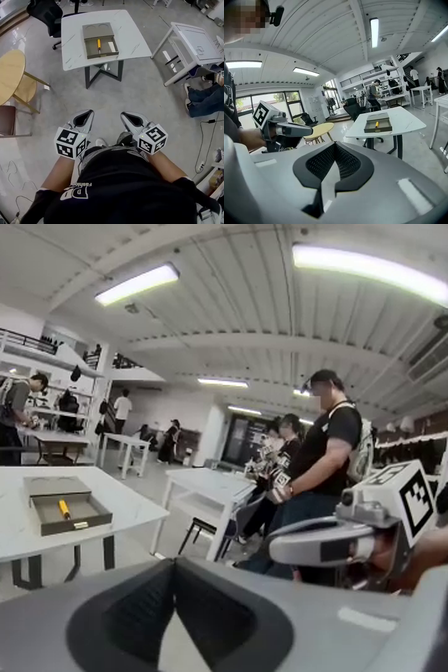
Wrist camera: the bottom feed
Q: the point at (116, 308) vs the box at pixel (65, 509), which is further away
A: The point at (116, 308).
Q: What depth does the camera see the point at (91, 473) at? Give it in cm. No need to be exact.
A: 88 cm.
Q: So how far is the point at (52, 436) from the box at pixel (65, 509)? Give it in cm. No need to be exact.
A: 244 cm.
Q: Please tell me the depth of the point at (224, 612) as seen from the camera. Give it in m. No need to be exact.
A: 0.06 m.
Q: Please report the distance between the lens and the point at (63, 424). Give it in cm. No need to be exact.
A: 287 cm.
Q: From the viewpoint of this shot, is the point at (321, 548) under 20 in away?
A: Yes.
